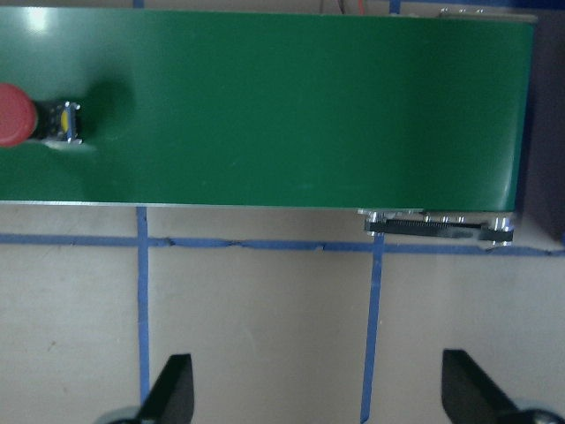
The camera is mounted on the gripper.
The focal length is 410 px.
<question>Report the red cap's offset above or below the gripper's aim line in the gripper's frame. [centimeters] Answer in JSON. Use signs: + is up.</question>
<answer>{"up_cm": 10.9}</answer>
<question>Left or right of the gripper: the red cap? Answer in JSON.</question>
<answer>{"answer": "left"}</answer>
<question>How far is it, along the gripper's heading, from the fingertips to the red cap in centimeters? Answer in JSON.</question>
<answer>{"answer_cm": 12.4}</answer>
